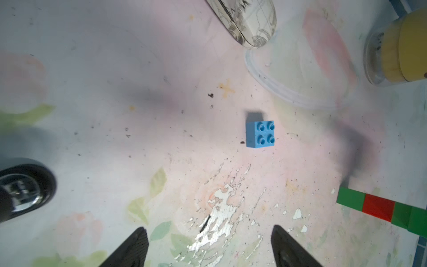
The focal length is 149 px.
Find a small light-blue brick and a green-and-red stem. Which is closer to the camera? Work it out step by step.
Small light-blue brick: at (260, 133), depth ≈ 19.5 cm
Green-and-red stem: at (379, 207), depth ≈ 24.3 cm
Depths: 19.5 < 24.3
Closer: small light-blue brick
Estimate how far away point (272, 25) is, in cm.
17.4
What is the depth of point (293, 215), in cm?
25.4
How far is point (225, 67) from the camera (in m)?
0.190
